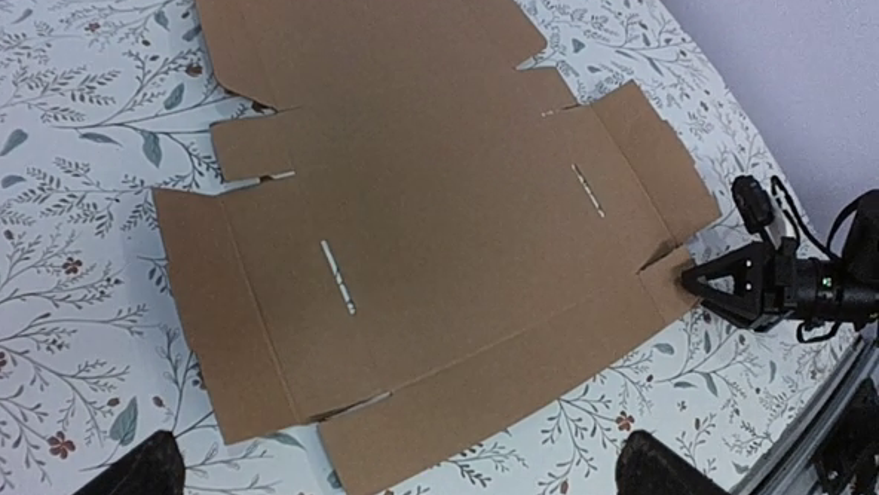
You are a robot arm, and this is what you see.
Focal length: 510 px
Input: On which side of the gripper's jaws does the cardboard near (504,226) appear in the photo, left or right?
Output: Right.
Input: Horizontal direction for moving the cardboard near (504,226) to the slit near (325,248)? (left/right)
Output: Left.
